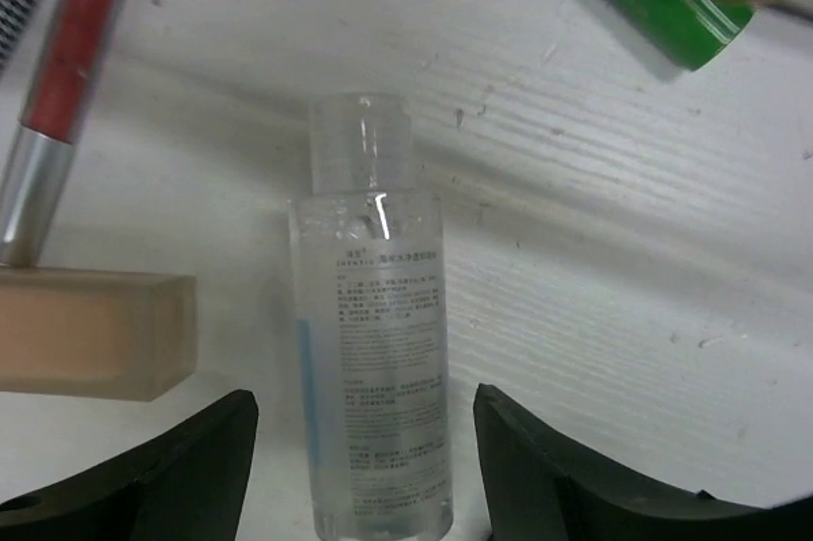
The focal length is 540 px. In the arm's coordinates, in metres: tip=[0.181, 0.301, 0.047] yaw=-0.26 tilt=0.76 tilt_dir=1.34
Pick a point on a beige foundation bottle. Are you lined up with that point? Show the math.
Beige foundation bottle: at (41, 332)
Spot straight below the gripper: (364, 399)
Error right in the image ≈ -0.082 m
Error up in the image ≈ 0.022 m
Image right, in the arm's axes = (cos(yaw), sin(yaw)) = (cos(-0.26), sin(-0.26)) = (0.966, -0.257)
Image up, in the arm's axes = (-sin(yaw), cos(yaw)) = (0.257, 0.966)
Move = error right × image right + error up × image up = -0.082 × (0.966, -0.257) + 0.022 × (0.257, 0.966) = (-0.074, 0.042) m
New position = tip + move = (0.181, 0.301) + (-0.074, 0.042) = (0.107, 0.343) m
Length of the move = √((-0.074)² + 0.042²) = 0.085 m
Lined up (within 0.02 m)? 0.085 ≥ 0.02, so no
